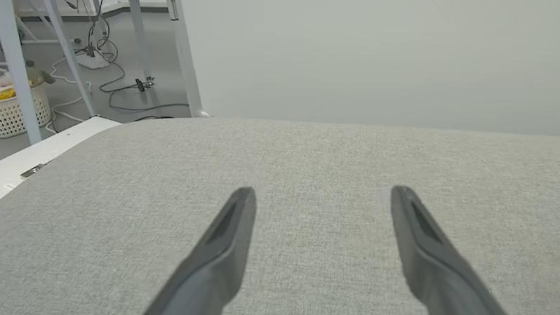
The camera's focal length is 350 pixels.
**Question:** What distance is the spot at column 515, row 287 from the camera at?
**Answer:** 196 mm

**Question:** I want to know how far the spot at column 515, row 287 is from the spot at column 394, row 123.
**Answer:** 470 mm

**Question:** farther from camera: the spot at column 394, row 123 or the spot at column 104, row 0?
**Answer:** The spot at column 104, row 0

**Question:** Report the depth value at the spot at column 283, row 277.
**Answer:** 220 mm

